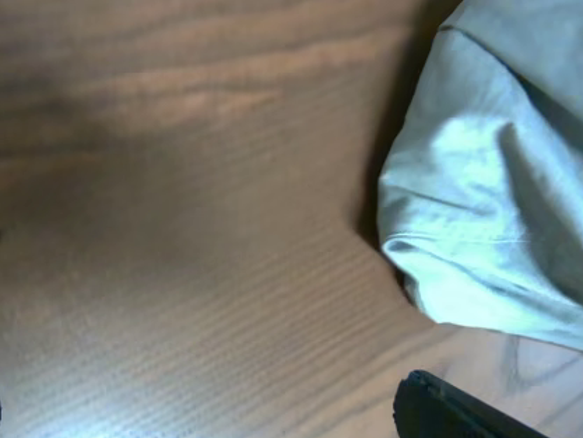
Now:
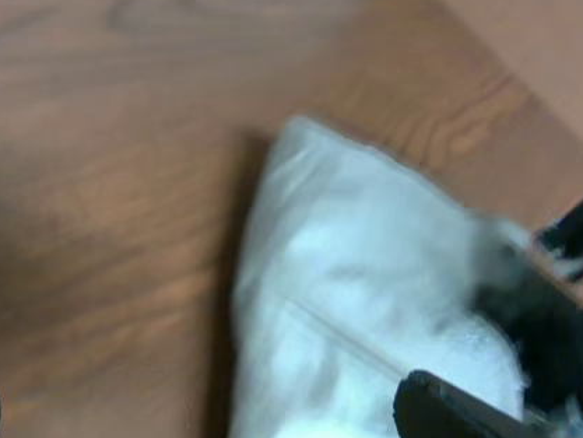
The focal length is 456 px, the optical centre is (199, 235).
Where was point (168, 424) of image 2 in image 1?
[238, 211]
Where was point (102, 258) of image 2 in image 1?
[181, 9]
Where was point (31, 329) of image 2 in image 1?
[92, 76]
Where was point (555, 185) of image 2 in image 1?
out of view
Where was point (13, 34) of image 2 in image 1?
out of view
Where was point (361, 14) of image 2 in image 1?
out of view
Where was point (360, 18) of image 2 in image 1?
out of view
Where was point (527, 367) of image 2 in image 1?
out of view
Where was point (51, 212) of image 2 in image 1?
out of view
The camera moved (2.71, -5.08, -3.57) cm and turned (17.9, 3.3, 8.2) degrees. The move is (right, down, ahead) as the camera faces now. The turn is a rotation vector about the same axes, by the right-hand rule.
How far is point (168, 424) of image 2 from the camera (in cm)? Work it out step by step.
Same point in image 1: (238, 211)
Lens distortion: small
With the camera's turn undone = (238, 211) rotated by (-17.9, -3.3, -8.2) degrees = (219, 352)
Disparity in y = 352 − 424 = -72 px
Pixels from centre = 352 − 235 = 117 px
Depth = (focal length × move down − pixels from centre × move ahead) ÷ disparity = (456 × (-5.08) − 117 × (-3.57)) ÷ (-72) = (-2316.48 − (-417.69)) ÷ (-72) = -1898.79 ÷ (-72) = 26.4 cm
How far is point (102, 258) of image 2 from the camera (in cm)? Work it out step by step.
Same point in image 1: (181, 9)
Lens distortion: small
With the camera's turn undone = (181, 9) rotated by (-17.9, -3.3, -8.2) degrees = (138, 172)
Disparity in y = 172 − 258 = -86 px
Pixels from centre = 172 − 235 = -63 px
Depth = (focal length × move down − pixels from centre × move ahead) ÷ disparity = (456 × (-5.08) − (-63) × (-3.57)) ÷ (-86) = (-2316.48 − 224.91) ÷ (-86) = -2541.39 ÷ (-86) = 29.6 cm
